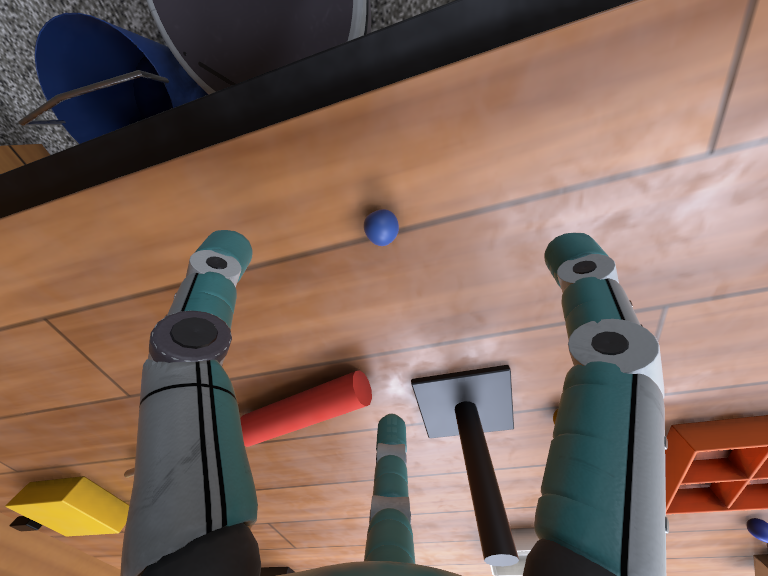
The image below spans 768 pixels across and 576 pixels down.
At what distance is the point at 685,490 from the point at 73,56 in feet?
5.15

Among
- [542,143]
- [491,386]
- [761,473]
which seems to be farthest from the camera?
[761,473]

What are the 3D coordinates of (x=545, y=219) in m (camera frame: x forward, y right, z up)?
(0.200, 0.118, 0.050)

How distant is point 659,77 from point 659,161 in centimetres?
4.9

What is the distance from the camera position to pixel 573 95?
0.16m

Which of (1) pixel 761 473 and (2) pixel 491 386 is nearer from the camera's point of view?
(2) pixel 491 386

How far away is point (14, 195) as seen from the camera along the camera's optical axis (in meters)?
0.27

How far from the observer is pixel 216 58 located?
68.4 centimetres

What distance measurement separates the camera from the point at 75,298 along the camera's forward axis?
257mm

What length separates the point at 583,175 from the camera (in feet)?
0.60

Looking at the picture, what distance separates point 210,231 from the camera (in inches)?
8.53

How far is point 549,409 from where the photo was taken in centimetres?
30.5

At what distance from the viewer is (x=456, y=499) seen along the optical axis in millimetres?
422

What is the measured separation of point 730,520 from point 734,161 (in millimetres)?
580

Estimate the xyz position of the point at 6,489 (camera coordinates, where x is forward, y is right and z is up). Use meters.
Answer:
(0.481, -0.665, -0.355)

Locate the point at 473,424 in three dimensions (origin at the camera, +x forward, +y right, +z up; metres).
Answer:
(0.270, 0.089, -0.135)

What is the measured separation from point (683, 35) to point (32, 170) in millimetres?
506

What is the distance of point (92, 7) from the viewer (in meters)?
0.83

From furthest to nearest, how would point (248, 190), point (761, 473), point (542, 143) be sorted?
1. point (761, 473)
2. point (248, 190)
3. point (542, 143)

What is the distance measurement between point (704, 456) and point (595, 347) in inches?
18.77

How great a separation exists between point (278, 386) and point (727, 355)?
0.45 m

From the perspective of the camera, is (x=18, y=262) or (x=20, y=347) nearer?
(x=18, y=262)

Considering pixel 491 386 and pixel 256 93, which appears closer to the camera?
pixel 256 93
